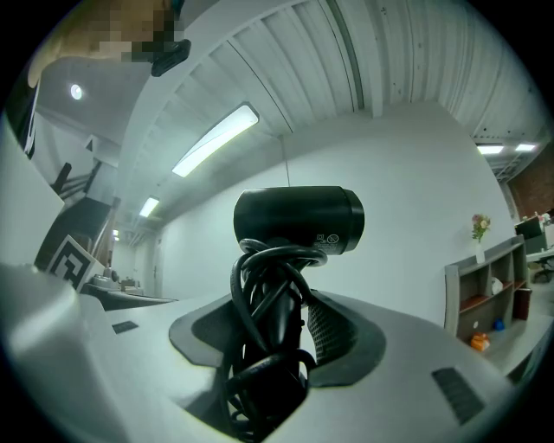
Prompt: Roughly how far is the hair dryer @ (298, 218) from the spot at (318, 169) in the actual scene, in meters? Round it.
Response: around 1.09m

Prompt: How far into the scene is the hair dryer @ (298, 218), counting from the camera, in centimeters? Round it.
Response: around 12cm

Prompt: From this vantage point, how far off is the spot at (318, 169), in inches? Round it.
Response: around 41in

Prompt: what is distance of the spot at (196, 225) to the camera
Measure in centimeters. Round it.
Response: around 178cm

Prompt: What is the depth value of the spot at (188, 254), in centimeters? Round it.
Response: around 172cm

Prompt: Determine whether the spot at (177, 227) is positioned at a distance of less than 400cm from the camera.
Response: yes

